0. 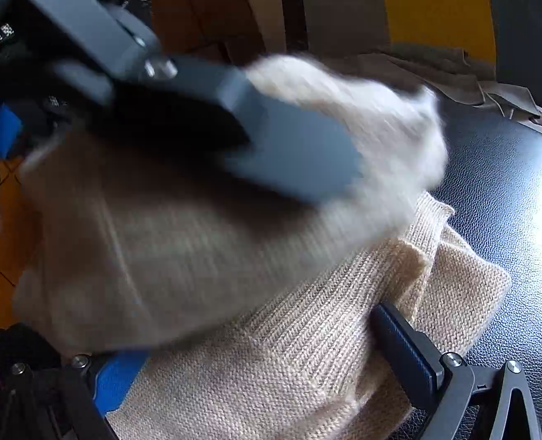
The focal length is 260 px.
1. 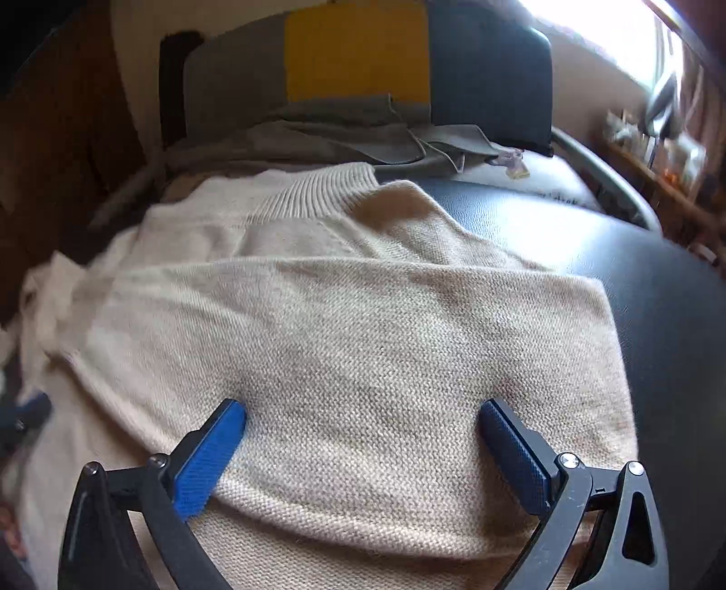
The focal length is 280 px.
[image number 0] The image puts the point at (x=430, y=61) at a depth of 54.1 centimetres.
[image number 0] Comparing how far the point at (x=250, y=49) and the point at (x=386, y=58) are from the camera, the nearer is the point at (x=386, y=58).
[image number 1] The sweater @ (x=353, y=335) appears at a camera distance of 11.9 centimetres.
